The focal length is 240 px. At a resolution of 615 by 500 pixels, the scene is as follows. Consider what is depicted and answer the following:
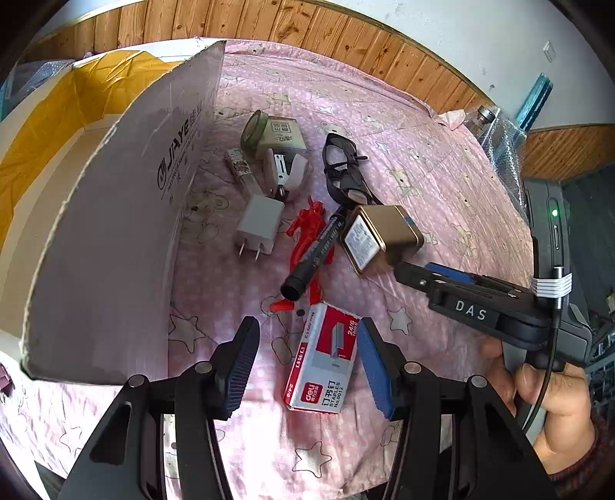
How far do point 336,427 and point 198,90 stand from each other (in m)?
0.268

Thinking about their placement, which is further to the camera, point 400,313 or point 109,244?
point 400,313

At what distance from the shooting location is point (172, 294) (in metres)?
0.147

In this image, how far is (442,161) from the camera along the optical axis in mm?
430

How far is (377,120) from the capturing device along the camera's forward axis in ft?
1.347

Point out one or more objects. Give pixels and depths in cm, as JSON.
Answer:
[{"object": "white clip", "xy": [283, 171], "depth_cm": 21.7}, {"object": "gold tin", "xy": [381, 239], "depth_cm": 16.8}, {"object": "white charger", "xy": [260, 223], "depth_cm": 17.8}, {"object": "red toy", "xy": [308, 231], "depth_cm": 20.1}, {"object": "black marker", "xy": [317, 254], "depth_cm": 17.0}, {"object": "small tube", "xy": [240, 169], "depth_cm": 21.5}]

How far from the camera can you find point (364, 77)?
0.537 meters

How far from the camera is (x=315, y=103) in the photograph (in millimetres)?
362

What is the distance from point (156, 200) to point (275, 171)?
131 mm

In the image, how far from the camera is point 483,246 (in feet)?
1.029

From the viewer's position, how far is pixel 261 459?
0.107 meters

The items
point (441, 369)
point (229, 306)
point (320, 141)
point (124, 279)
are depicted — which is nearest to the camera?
point (124, 279)

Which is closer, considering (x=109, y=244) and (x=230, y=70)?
(x=109, y=244)

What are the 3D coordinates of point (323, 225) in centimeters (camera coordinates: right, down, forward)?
(1.4, -3.2, 21.1)

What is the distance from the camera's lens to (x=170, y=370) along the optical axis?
122 mm

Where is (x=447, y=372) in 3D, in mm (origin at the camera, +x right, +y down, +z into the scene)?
(133, 106, 177)

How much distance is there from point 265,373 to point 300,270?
7.2cm

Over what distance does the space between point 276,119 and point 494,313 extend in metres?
0.297
